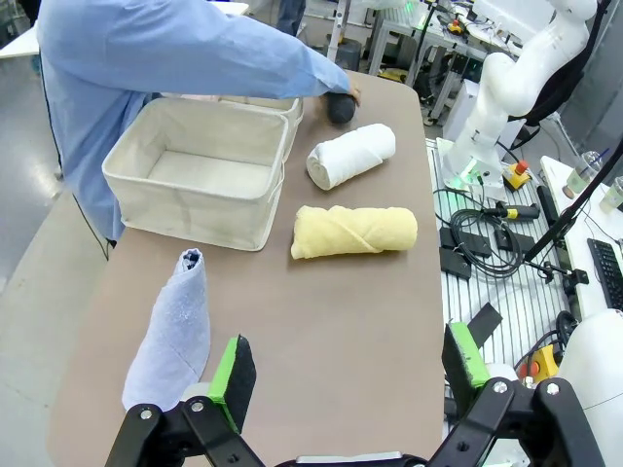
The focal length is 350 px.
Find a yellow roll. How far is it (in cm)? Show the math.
Location: (338, 231)
Endpoints: (294, 232), (417, 232)
Span in pixels = 417 - 294 = 123 px
Actual span ≈ 21.6 cm
Distance from the camera = focal length * actual span / span in pixels = 350 * 21.6 / 123 = 61.5 cm
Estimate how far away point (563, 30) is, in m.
0.581
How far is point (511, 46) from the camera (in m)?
1.846
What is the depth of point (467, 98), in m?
2.068
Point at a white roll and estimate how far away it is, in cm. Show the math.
Location: (343, 158)
Endpoints: (342, 135), (360, 172)
Span in pixels = sqrt((360 - 342)^2 + (172 - 135)^2) = 41 px
Actual span ≈ 8.5 cm
Distance from the camera = focal length * actual span / span in pixels = 350 * 8.5 / 41 = 72.6 cm
